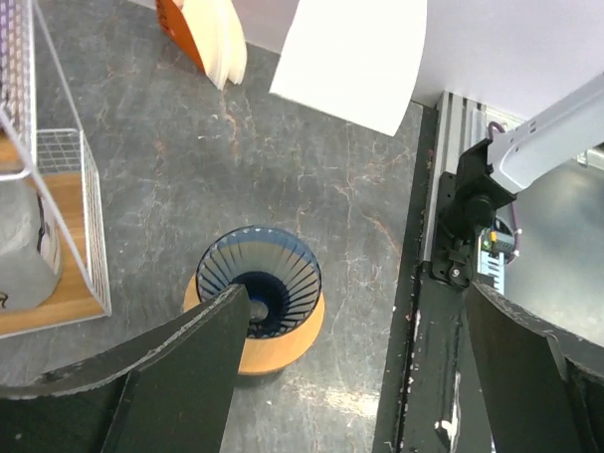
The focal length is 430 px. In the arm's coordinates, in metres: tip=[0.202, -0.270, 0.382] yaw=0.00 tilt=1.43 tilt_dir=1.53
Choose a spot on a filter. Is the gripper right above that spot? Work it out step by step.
Filter: at (257, 258)
Spot straight below the gripper: (278, 434)
Offset right in the image ≈ -0.041 m
Offset up in the image ≈ 0.121 m
Image right, in the arm's axes = (cos(yaw), sin(yaw)) = (cos(0.00), sin(0.00)) = (1.000, 0.000)
Image up, in the arm's axes = (-sin(yaw), cos(yaw)) = (0.000, 1.000)
Move = offset right × image right + offset up × image up = -0.041 × (1.000, 0.000) + 0.121 × (0.000, 1.000) = (-0.041, 0.121) m
Target = tip + move = (0.202, -0.270) + (-0.041, 0.121) = (0.161, -0.149) m
Distance to move = √((-0.041)² + 0.121²) = 0.128 m
Lined up (within 0.02 m)? 0.128 ≥ 0.02, so no
